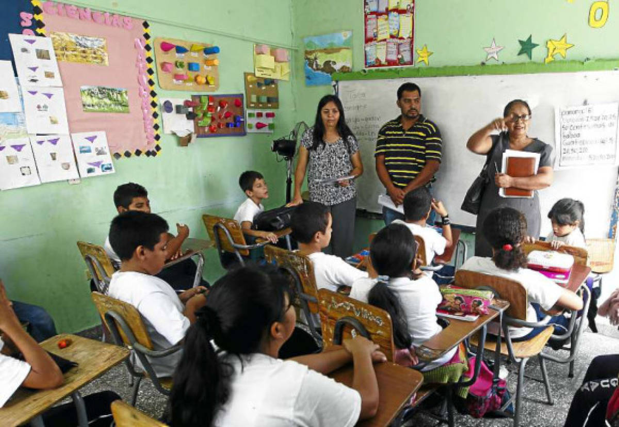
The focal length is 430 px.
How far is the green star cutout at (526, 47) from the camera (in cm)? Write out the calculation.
Edges: (530, 34), (530, 60)
Actual size ≈ 18.4 cm
Size in pixels = 60 − 34 = 26 px
Depth = focal length × actual size / size in pixels = 430 × 18.4 / 26 = 304.3 cm
